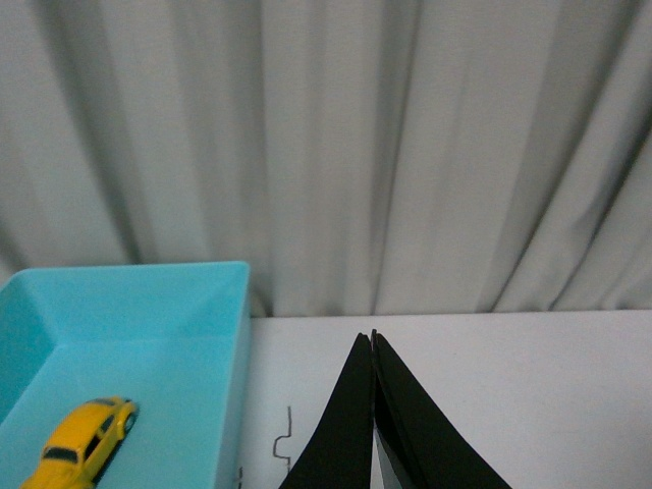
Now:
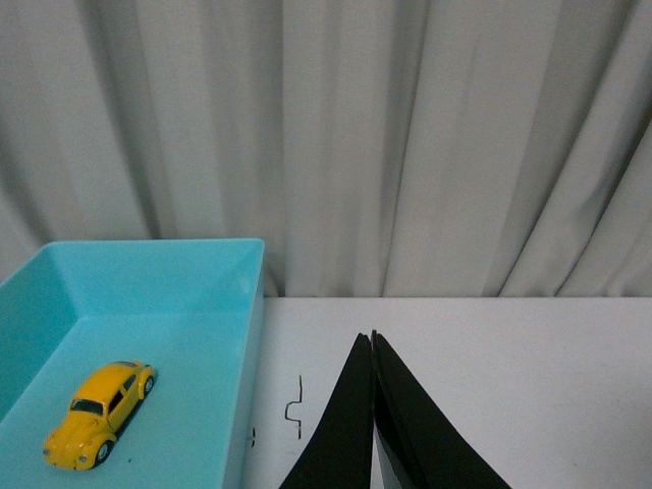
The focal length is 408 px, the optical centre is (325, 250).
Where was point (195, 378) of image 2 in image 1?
[178, 411]
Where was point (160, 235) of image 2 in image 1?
[139, 258]
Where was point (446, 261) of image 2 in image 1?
[439, 278]
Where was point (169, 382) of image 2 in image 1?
[151, 417]
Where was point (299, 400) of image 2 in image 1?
[288, 435]
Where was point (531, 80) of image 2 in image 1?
[526, 95]
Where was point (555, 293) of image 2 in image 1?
[550, 308]
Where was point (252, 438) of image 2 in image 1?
[238, 480]
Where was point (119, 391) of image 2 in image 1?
[96, 435]
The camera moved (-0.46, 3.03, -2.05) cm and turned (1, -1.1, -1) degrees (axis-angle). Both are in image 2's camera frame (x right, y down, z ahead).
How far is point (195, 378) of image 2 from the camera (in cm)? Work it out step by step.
Match in image 1: (178, 411)
Lens distortion: small
Without the rotation = (178, 411) rotated by (-1, 1.1, 1) degrees = (183, 416)
Parallax in y = 416 - 378 = 38 px
Pixels from centre = 416 - 250 = 166 px
Depth = (focal length · move down - pixels from centre · move ahead) / parallax = (408 · 3.03 - 166 · (-2.05)) / 38 = (1236.24 - (-340.3)) / 38 = 1576.54 / 38 = 41.5 cm
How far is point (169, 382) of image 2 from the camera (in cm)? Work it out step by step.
Match in image 1: (151, 417)
Lens distortion: small
Without the rotation = (151, 417) rotated by (-1, 1.1, 1) degrees = (156, 421)
Parallax in y = 421 - 382 = 39 px
Pixels from centre = 421 - 250 = 171 px
Depth = (focal length · move down - pixels from centre · move ahead) / parallax = (408 · 3.03 - 171 · (-2.05)) / 39 = (1236.24 - (-350.55)) / 39 = 1586.79 / 39 = 40.7 cm
